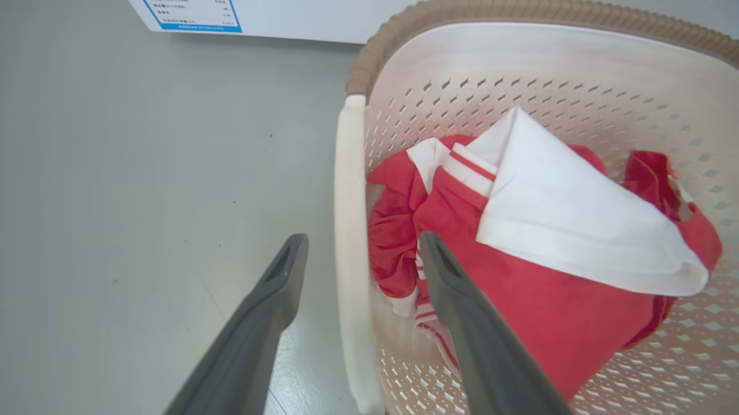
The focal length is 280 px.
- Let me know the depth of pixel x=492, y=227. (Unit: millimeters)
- 155 millimeters
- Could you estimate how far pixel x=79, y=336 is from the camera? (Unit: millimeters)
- 213 millimeters
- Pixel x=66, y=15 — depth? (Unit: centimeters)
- 25.7 centimeters
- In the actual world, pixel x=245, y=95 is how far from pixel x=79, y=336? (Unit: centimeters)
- 24.4 centimeters
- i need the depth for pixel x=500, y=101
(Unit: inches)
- 7.7 inches
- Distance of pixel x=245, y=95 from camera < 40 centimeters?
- yes
